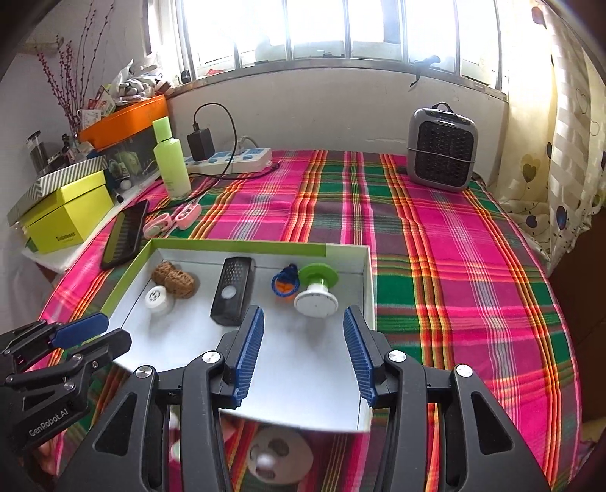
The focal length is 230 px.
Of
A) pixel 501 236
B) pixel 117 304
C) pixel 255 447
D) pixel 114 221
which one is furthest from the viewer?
pixel 114 221

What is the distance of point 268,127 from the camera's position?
0.534 m

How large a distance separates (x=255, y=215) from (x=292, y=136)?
344 mm

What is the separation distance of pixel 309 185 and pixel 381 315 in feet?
0.802

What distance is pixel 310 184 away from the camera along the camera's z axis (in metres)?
0.359

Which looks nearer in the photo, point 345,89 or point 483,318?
point 483,318

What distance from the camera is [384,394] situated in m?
0.063

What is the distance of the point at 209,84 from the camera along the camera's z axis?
46.6cm

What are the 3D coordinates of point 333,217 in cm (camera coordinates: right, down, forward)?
(4.1, -4.6, 28.9)

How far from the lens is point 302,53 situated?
40.6 cm

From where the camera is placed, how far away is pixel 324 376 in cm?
15.1

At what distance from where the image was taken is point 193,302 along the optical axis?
0.676ft

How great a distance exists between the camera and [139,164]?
0.474m

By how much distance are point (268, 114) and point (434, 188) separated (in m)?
0.429

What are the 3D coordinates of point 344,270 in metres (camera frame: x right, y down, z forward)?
(0.040, 0.015, 0.214)

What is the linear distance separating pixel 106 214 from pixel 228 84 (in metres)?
0.442

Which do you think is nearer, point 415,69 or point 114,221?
point 114,221

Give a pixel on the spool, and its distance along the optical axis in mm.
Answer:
(316,291), 165 mm
